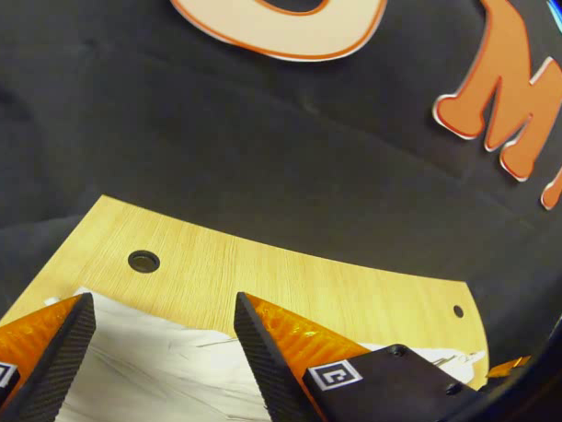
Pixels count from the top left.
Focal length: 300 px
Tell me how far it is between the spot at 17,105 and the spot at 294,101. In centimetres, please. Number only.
42.7

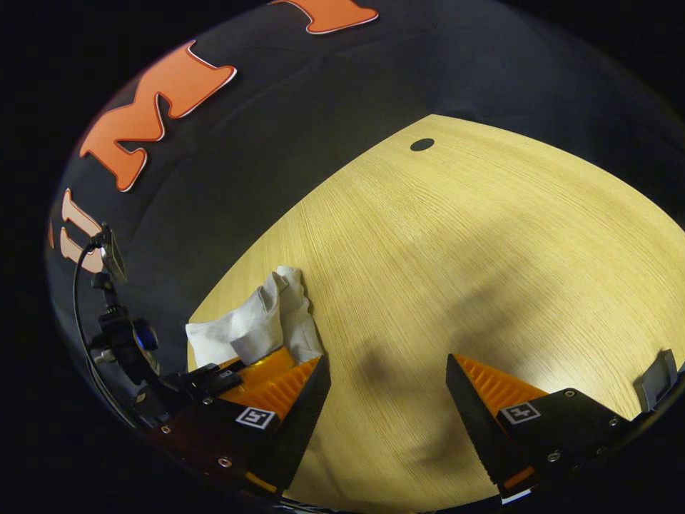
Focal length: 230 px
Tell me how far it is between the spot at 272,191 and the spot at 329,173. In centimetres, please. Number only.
15.4

